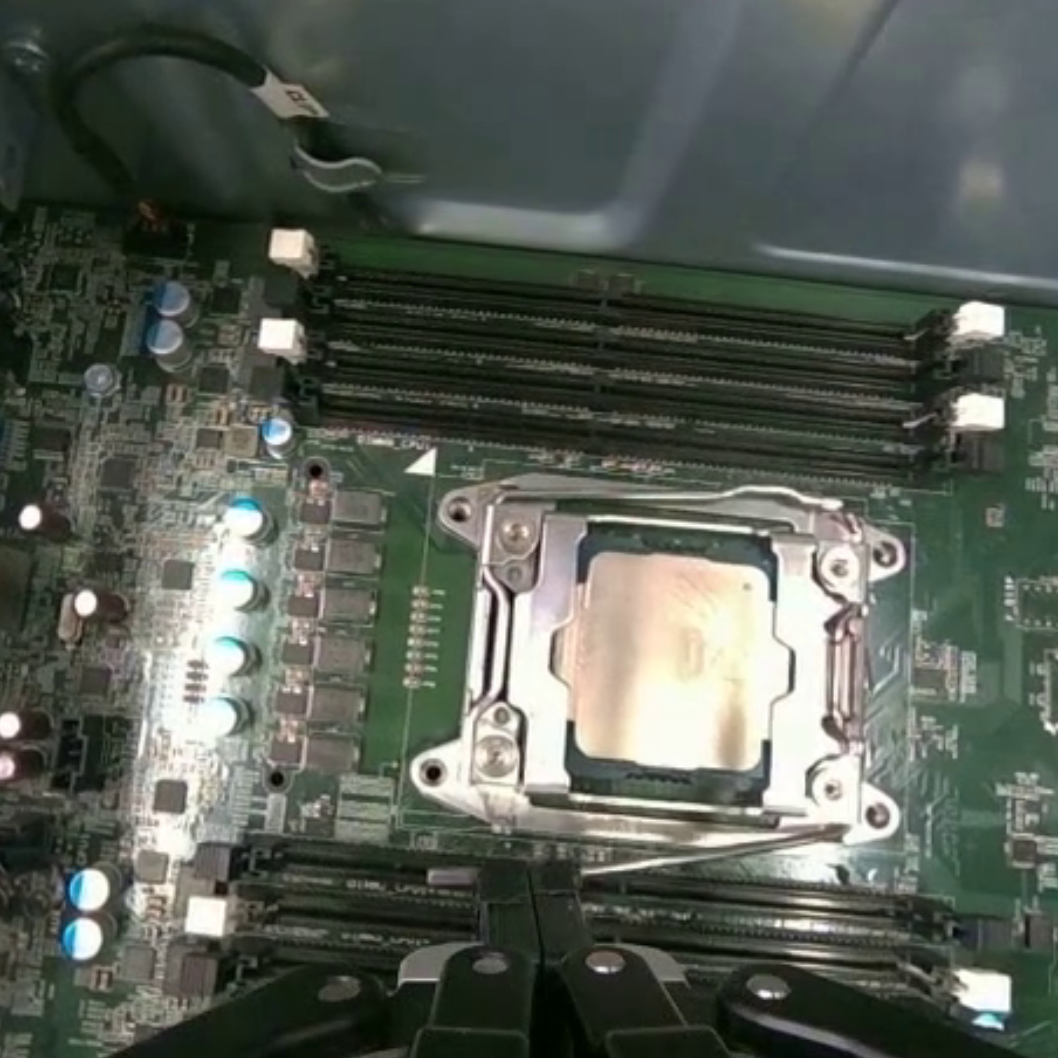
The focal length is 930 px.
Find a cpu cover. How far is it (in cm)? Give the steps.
Location: (525, 640)
Opposite edges: (468, 662), (864, 678)
Apparent size = sqrt((864 - 468)^2 + (678 - 662)^2) = 396 px
Physical size: about 8.3 cm
Distance from the camera = focal length * physical size / apparent size = 930 * 8.3 / 396 = 19.5 cm
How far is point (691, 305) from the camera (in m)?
0.209
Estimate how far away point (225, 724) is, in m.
0.186
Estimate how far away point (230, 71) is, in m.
0.163
